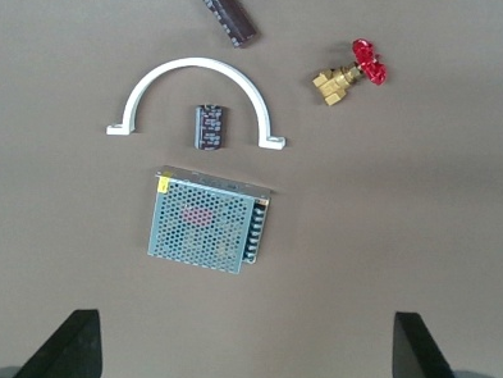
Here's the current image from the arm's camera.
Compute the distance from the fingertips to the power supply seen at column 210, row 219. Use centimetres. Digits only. 40.4
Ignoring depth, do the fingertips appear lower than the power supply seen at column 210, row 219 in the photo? yes
